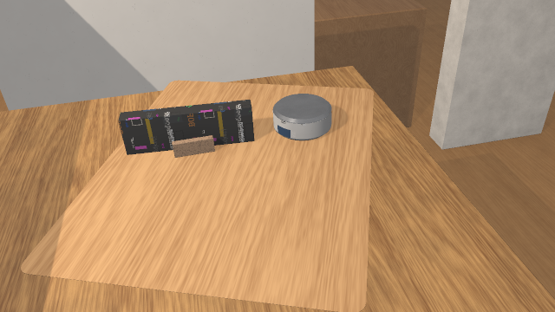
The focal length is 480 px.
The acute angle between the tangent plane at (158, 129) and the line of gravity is 0 deg.
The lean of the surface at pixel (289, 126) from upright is 0 deg.
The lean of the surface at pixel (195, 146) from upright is 1 deg.
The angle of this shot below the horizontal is 34 deg.
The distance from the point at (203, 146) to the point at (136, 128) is 4 in.
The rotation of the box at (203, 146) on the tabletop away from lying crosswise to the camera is 13 deg.
